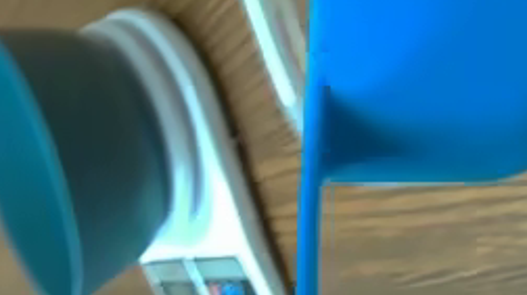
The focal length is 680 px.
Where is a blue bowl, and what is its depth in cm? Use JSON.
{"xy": [63, 124], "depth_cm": 32.6}
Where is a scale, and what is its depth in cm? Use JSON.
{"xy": [208, 262], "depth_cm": 41.8}
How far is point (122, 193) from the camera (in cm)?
35.0
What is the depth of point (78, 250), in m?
0.334
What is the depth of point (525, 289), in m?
0.263
